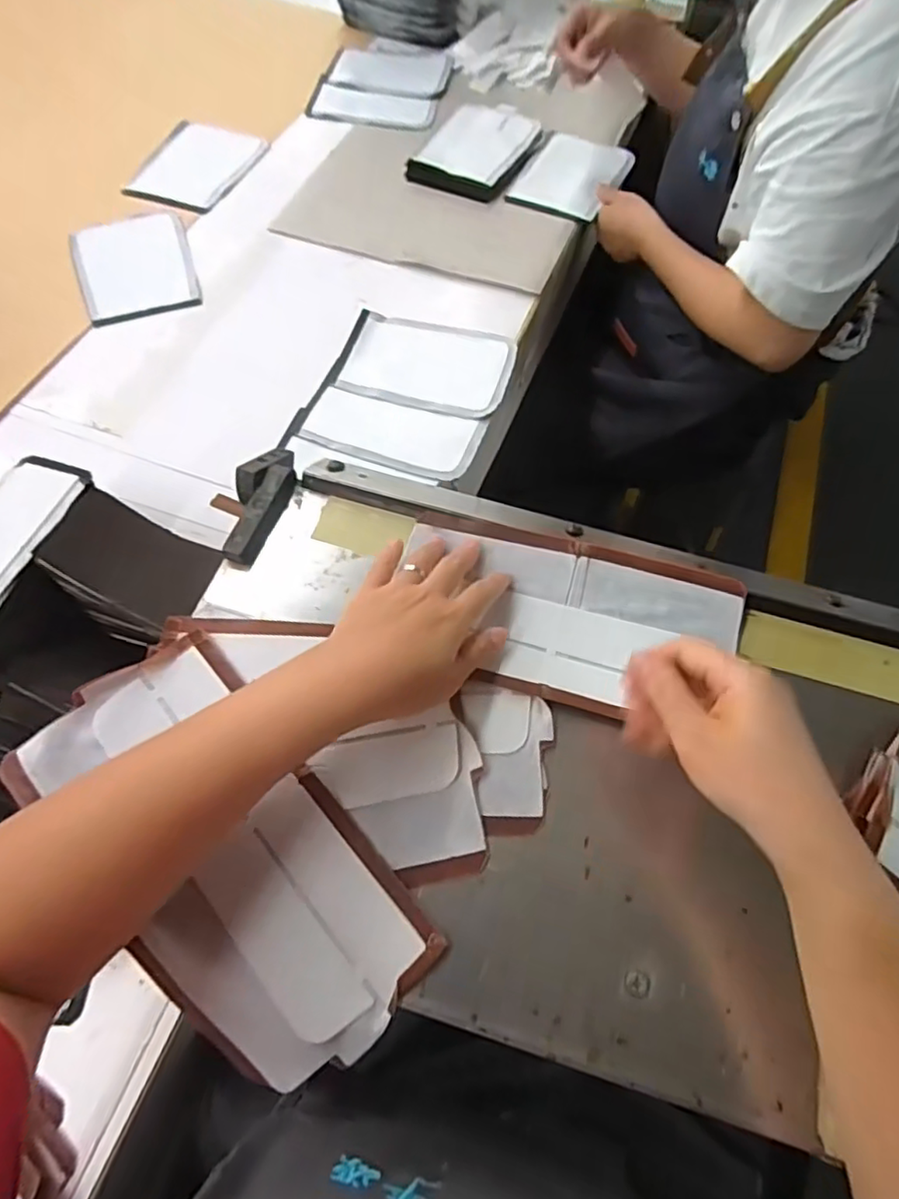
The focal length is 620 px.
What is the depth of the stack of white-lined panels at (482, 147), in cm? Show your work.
Edges: (406, 178), (542, 128)
Actual span ≈ 20.0 cm
Apparent span = √((542 − 406)² + (178 − 128)²) = 145 px
Distance = focal length × actual span ÷ apparent span = 620 × 20.0 ÷ 145 = 85.5 cm
